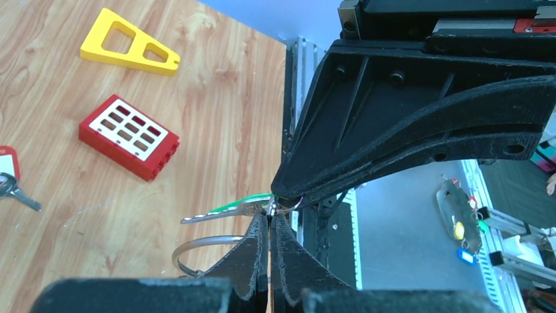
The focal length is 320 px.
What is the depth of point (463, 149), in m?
0.154
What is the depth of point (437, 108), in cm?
13.2
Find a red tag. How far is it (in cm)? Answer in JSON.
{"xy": [4, 158], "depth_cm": 33.9}
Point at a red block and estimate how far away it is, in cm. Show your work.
Position in the image: (118, 129)
Edge pixels: (91, 113), (166, 162)
Span in the image = sqrt((166 - 91)^2 + (162 - 113)^2) = 90 px
Real span ≈ 10.2 cm
Distance = focal length * real span / span in the image = 320 * 10.2 / 90 = 36.3 cm
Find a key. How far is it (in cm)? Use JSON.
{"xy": [1, 186], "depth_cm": 32.5}
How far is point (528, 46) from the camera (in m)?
0.119
